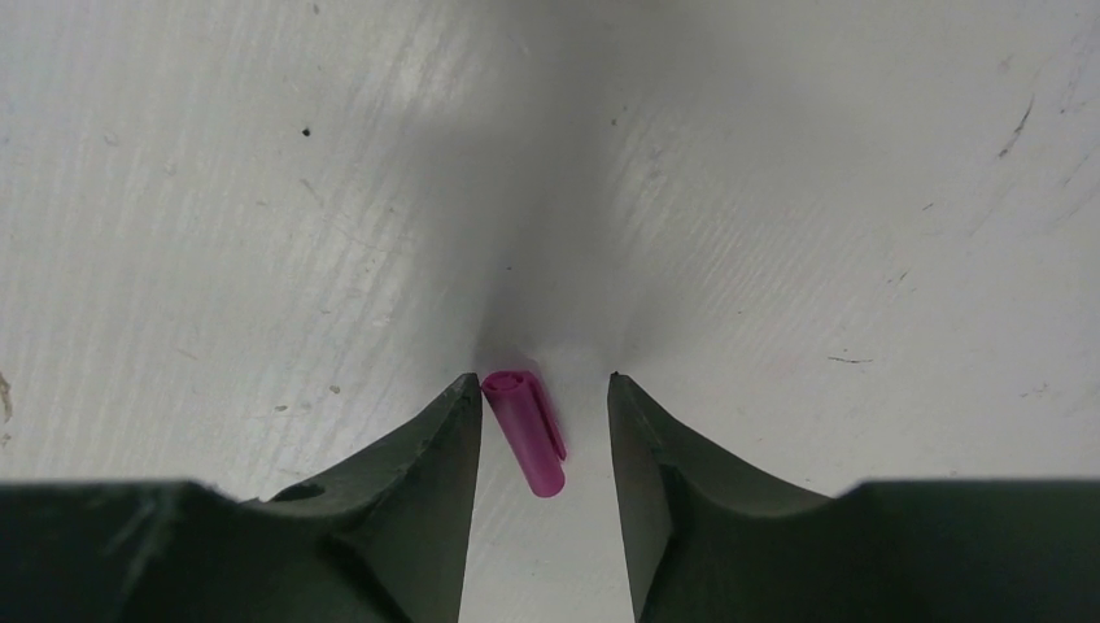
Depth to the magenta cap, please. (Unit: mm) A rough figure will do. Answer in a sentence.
The scene depth at the magenta cap is 149 mm.
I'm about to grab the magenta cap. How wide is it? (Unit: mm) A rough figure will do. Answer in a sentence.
Measured across, the magenta cap comes to 14 mm.
